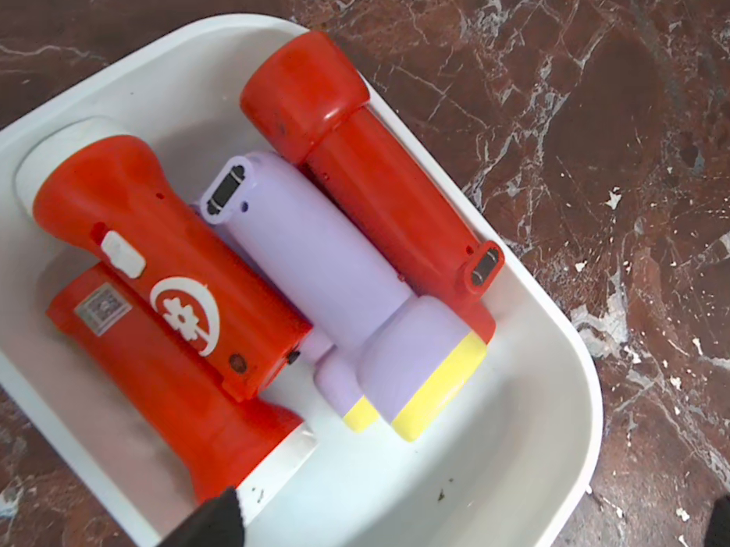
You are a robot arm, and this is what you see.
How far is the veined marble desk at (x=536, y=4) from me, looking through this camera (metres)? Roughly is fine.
0.33 metres
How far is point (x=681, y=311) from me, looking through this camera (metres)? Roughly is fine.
0.30 metres
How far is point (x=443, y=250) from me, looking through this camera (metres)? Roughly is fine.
0.21 metres
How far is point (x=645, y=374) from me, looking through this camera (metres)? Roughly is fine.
0.29 metres
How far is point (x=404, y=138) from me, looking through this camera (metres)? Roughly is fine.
0.23 metres
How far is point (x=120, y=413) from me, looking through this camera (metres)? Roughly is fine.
0.24 metres
